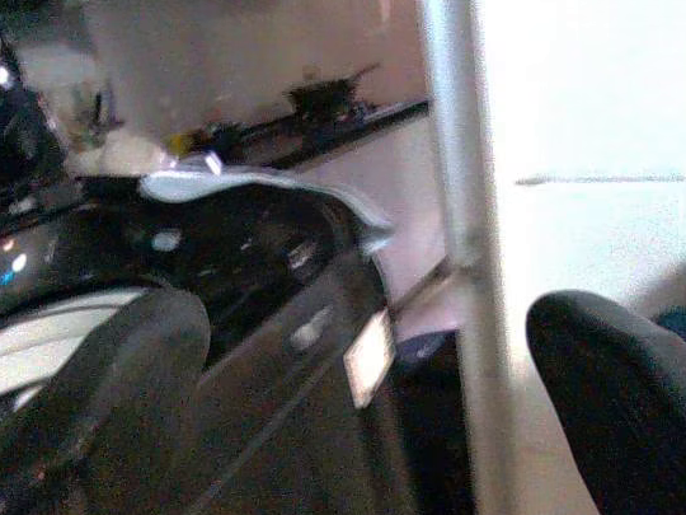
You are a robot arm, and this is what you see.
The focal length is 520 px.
The spot at pixel (446, 60) — depth? Measure in m. Leave out the unit. -> 0.378
The spot at pixel (508, 144) — depth? Measure in m. Leave out the unit. -> 0.388
The spot at pixel (507, 98) — depth? Measure in m. Leave out the unit. -> 0.375
The spot at pixel (635, 228) — depth? Measure in m. Leave out the unit. -> 0.367
The spot at pixel (593, 430) — depth? Measure in m. Leave out the unit. -> 0.080
The spot at pixel (607, 90) — depth? Measure in m. Leave out the unit. -> 0.342
